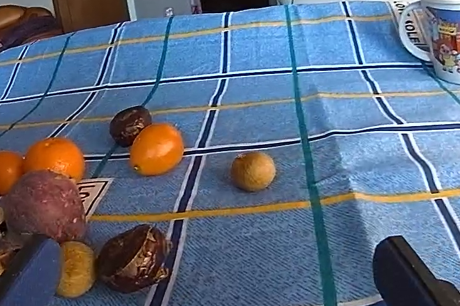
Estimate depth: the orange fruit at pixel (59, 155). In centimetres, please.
roughly 25.5 cm

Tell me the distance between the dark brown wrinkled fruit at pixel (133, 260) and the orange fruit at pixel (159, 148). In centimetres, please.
roughly 11.2 cm

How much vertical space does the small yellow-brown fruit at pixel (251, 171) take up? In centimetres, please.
roughly 1.9 cm

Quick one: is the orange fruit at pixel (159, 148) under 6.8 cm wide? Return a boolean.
true

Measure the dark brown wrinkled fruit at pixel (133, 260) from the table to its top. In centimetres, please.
roughly 2.9 cm

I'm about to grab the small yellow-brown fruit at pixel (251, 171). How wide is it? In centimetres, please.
roughly 2.8 cm

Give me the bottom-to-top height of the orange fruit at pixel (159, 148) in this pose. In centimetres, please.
roughly 2.7 cm

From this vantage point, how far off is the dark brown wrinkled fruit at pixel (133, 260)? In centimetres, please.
roughly 15.7 cm

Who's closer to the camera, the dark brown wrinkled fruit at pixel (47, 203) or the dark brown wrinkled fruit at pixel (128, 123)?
the dark brown wrinkled fruit at pixel (47, 203)

